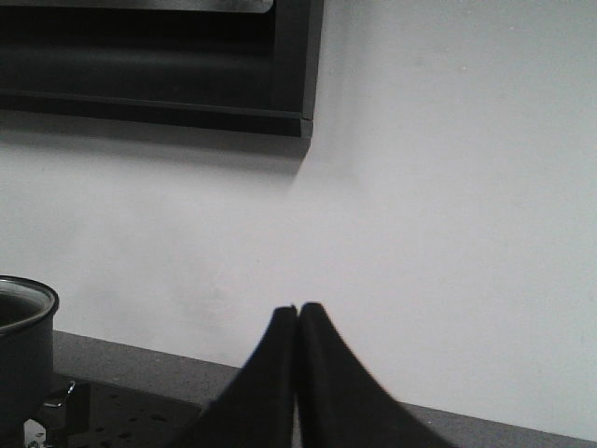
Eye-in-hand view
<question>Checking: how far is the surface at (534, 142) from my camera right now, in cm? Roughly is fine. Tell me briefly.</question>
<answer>The distance between the lens and the surface at (534, 142) is 49 cm.</answer>
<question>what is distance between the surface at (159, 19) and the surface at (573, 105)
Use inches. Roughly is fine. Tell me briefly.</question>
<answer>As the crow flies, the surface at (159, 19) to the surface at (573, 105) is 18 in.</answer>
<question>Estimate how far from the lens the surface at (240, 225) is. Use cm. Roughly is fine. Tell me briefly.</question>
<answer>The camera sees the surface at (240, 225) at a depth of 58 cm.</answer>
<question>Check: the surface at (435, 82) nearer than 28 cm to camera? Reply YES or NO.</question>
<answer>NO</answer>
